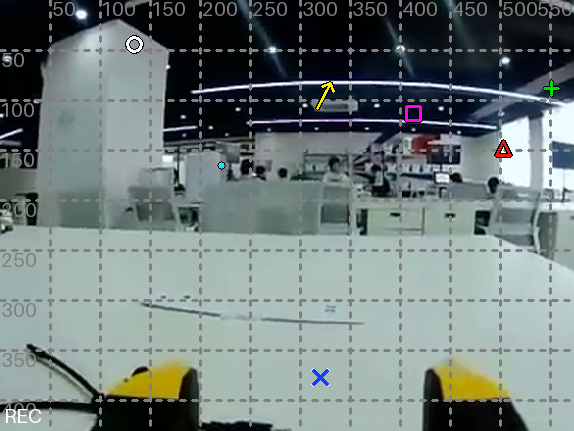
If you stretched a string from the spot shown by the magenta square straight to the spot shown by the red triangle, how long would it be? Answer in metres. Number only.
1.83

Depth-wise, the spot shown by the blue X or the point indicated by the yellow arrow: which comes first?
spot shown by the blue X

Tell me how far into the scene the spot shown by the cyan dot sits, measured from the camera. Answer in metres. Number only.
2.55

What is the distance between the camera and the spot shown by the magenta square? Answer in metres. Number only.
4.96

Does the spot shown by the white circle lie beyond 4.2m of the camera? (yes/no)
no

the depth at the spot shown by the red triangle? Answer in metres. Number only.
4.83

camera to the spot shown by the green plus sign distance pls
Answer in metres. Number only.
3.99

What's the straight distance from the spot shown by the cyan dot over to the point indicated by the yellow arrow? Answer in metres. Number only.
3.12

